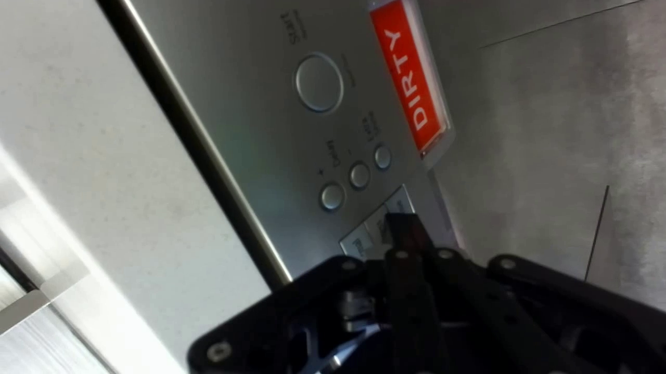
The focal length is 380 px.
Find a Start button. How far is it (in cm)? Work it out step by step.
Position in the image: (318, 83)
Opposite edges: (309, 55), (330, 111)
Size in pixels = sqrt((330 - 309)^2 + (111 - 55)^2) = 60 px
Real size: about 2.2 cm
Distance = focal length * real size / size in pixels = 380 * 2.2 / 60 = 13.9 cm
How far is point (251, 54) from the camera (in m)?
0.129
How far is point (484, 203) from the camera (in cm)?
100.2
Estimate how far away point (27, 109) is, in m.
0.090
